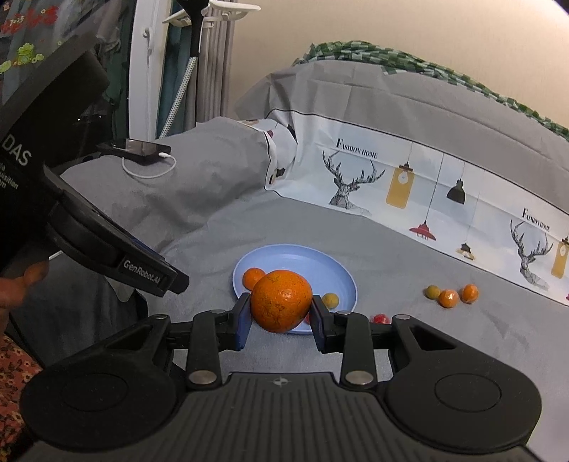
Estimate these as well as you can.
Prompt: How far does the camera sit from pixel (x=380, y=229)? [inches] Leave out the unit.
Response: 25.6

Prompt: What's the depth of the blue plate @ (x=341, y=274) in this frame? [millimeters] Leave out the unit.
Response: 458

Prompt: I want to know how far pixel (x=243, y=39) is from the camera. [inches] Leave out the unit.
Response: 37.8

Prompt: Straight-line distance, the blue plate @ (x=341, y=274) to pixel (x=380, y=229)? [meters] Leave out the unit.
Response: 0.257

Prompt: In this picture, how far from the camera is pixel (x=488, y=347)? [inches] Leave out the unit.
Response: 13.4

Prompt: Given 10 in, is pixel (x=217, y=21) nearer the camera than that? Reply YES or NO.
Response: NO

